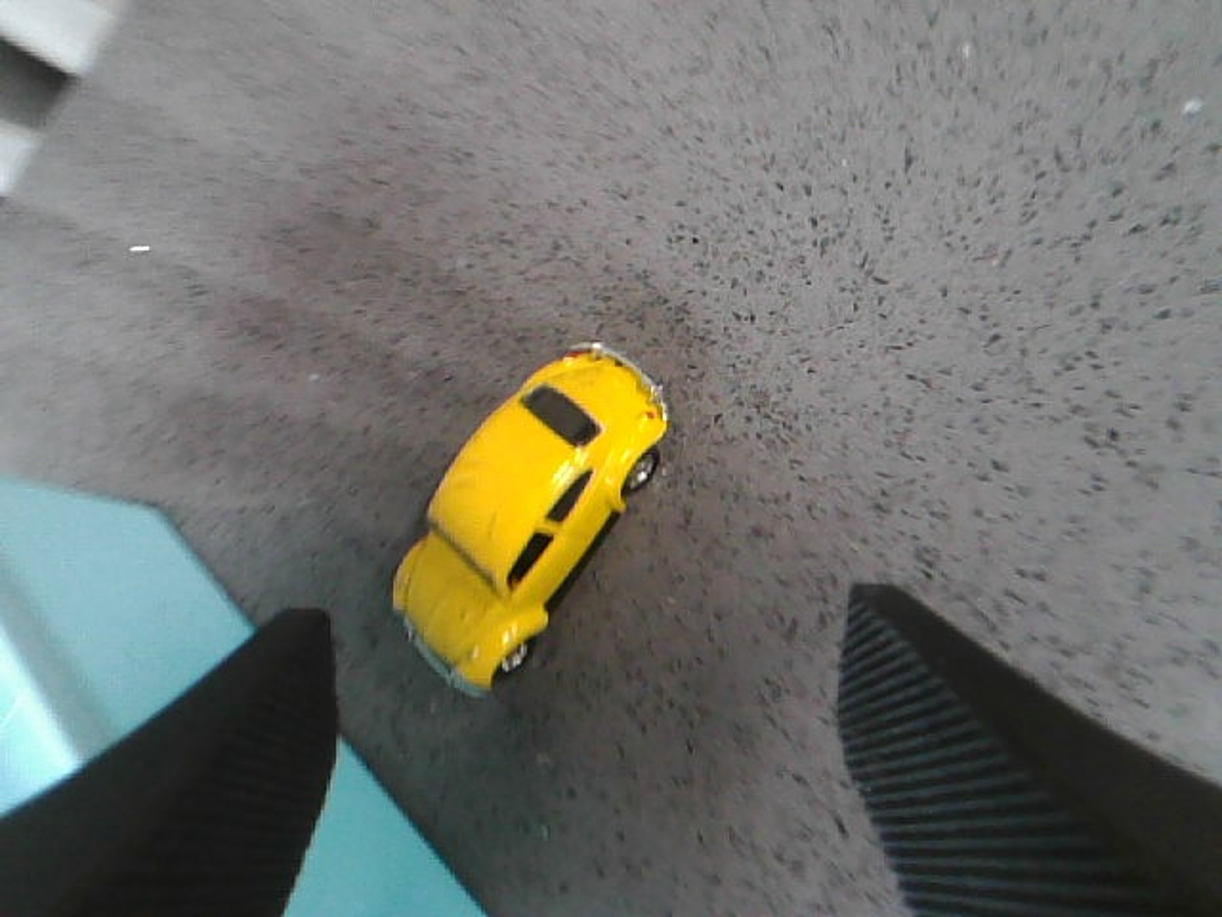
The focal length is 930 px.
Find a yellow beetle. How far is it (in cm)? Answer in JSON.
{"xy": [537, 486], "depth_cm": 25.2}
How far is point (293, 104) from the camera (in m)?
0.385
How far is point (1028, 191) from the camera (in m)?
0.256
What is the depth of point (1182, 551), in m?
0.229
